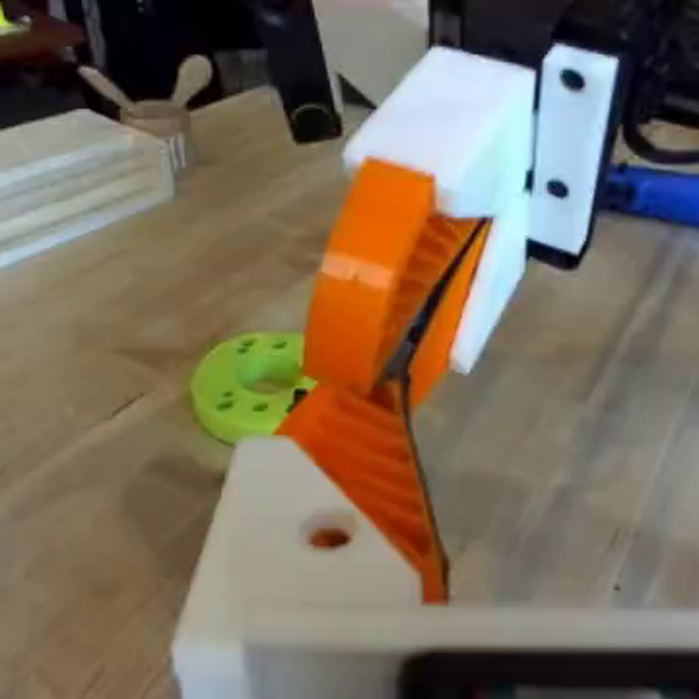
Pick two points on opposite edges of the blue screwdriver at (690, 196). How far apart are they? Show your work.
True size ≈ 4.5 cm
Edge pixels: (686, 223), (694, 173)
Size in pixels = sqrt((694 - 686)^2 + (223 - 173)^2) = 51 px
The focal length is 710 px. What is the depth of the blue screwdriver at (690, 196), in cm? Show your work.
Distance = focal length * true size / size in pixels = 710 * 4.5 / 51 = 62.6 cm
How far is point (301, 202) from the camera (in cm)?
64.1
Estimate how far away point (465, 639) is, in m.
0.083
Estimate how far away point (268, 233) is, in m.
0.591
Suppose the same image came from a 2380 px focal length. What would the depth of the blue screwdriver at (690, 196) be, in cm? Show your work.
Distance = focal length * true size / size in pixels = 2380 * 4.5 / 51 = 210.0 cm
